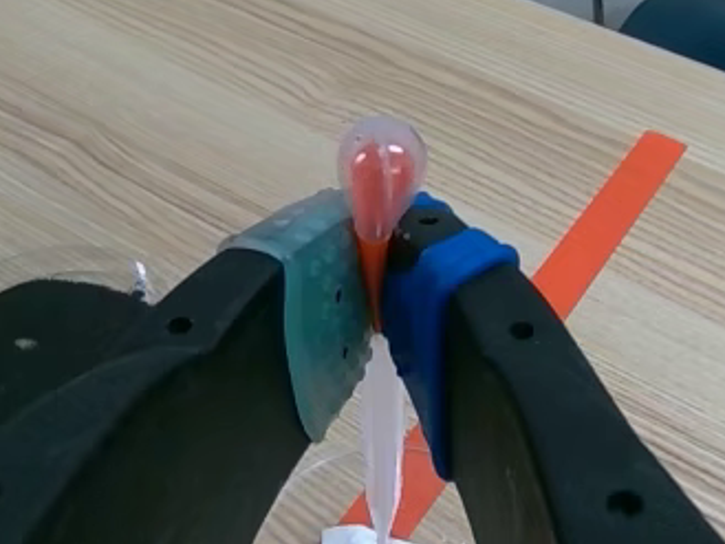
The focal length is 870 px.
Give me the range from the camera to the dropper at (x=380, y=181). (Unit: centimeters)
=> Approximately 11.4 centimeters.
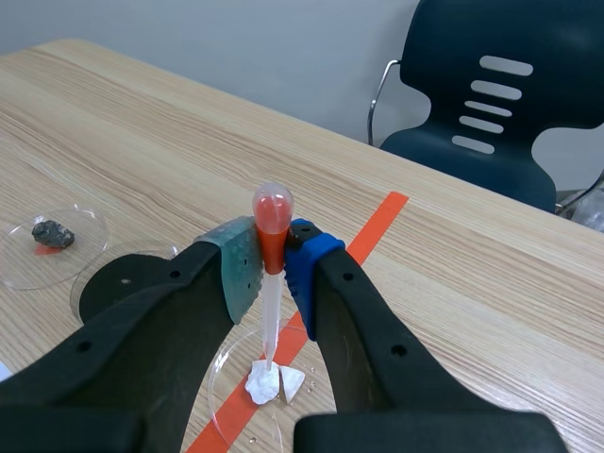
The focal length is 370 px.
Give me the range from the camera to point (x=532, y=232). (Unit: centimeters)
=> Approximately 35.7 centimeters.
